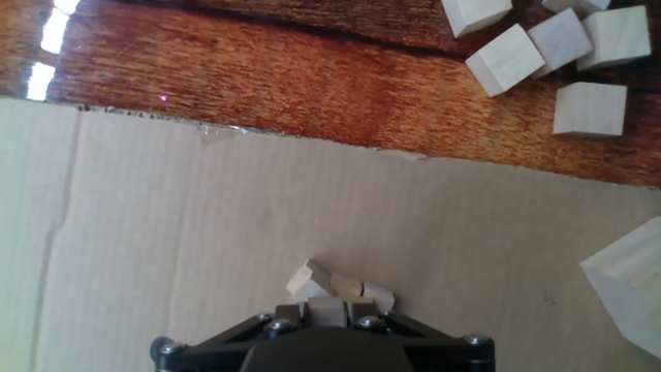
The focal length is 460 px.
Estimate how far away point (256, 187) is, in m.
0.314
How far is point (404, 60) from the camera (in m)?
0.316
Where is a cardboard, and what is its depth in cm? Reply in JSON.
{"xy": [163, 227], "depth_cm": 31.6}
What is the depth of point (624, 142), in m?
0.315
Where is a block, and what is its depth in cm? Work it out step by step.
Pixel: (508, 60)
Opposite edges: (491, 42), (519, 82)
Size in pixels = sqrt((519 - 491)**2 + (82 - 42)**2) = 49 px
Actual size ~ 3.0 cm
Distance from the camera = focal length * actual size / size in pixels = 460 * 3.0 / 49 = 28.2 cm
